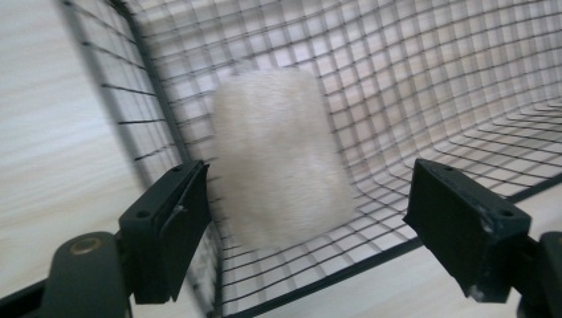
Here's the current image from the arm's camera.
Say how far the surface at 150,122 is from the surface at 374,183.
Approx. 6.1 inches.

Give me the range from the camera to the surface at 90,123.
Approx. 6.5 inches.

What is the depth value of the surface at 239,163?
Approx. 5.0 inches.

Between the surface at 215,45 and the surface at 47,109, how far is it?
Approx. 4.0 inches.

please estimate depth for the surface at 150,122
Approx. 6.7 inches.

